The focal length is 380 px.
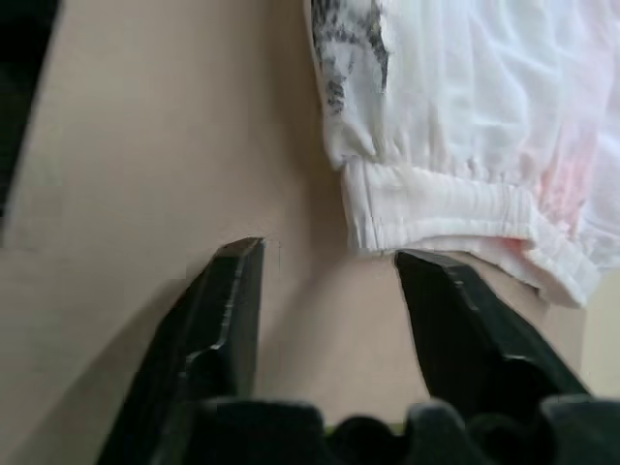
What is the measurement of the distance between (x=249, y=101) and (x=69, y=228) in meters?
0.055

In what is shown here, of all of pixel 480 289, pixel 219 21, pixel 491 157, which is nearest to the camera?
pixel 480 289

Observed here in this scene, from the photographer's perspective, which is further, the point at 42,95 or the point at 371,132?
the point at 371,132

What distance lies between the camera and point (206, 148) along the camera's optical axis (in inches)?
3.93

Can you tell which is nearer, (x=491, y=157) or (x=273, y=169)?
(x=273, y=169)

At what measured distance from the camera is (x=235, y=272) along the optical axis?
0.082 m

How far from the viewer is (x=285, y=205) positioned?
0.110 metres

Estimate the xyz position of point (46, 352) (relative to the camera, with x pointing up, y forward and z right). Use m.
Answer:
(-0.025, 0.078, -0.053)

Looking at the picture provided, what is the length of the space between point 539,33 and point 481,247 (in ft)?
0.320

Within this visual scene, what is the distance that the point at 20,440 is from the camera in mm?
75

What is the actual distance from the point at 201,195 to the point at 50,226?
3.4 cm

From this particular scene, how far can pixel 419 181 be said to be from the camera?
0.393 feet

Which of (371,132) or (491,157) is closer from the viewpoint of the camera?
(371,132)

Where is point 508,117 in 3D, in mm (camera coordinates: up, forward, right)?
(46, 153, 82)

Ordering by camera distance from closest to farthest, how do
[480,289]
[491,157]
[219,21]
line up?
[480,289] → [219,21] → [491,157]

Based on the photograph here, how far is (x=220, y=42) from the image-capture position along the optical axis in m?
0.102

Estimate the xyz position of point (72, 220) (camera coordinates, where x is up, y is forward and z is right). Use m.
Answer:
(0.002, 0.082, -0.050)

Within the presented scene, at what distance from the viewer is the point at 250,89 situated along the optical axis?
10.6 centimetres

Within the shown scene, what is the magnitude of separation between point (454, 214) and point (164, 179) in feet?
0.317

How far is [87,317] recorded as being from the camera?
0.271 ft

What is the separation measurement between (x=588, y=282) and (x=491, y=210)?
0.120 m

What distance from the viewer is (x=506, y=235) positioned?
0.160 meters

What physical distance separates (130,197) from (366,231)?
0.211 ft
